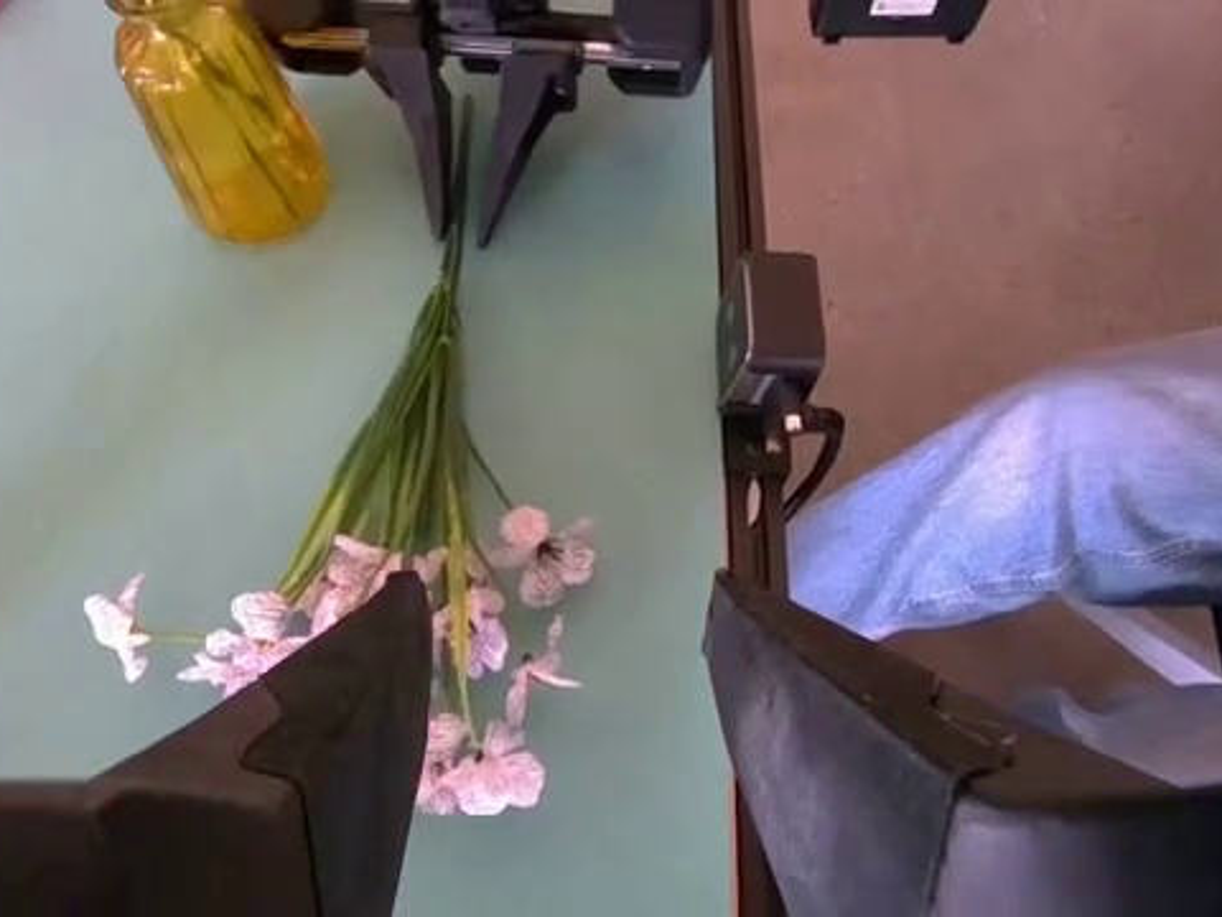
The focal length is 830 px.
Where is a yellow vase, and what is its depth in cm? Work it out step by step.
Location: (220, 128)
Opposite edges: (154, 141), (284, 76)
Apparent size = sqrt((284 - 154)^2 + (141 - 76)^2) = 145 px
Real size: about 5.7 cm
Distance = focal length * real size / apparent size = 830 * 5.7 / 145 = 32.6 cm
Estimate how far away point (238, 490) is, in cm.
31.9
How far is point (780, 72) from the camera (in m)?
1.43
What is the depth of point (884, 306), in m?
1.24
